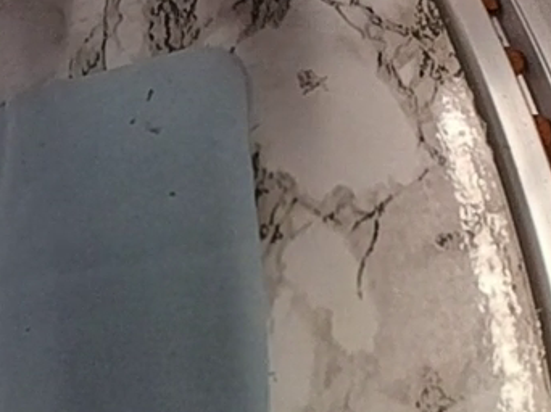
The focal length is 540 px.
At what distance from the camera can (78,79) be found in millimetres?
138

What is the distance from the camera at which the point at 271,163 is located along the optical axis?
0.119 metres

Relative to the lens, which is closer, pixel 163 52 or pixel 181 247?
pixel 181 247

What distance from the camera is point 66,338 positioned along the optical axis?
111 millimetres

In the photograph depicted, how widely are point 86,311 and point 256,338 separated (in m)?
0.039

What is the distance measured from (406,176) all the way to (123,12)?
0.091 metres

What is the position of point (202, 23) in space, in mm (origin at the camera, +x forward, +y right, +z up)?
(137, -19, 48)

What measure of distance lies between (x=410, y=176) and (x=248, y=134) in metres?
0.037

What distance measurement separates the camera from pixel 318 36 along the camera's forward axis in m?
0.130

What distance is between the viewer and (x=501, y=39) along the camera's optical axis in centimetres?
13.0

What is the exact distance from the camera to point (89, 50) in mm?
141

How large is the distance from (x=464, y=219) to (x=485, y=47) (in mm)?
47

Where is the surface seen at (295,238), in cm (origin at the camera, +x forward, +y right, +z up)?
(11.1, 0.4, -0.7)

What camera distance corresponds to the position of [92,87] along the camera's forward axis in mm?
135

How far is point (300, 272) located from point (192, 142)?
0.130ft

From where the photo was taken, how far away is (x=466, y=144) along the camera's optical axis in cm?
11.3

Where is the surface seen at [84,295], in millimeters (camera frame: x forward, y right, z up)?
(114, -42, -19)

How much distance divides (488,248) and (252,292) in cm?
4.9

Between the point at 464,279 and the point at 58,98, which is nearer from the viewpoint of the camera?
the point at 464,279

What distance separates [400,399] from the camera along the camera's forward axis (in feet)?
0.316
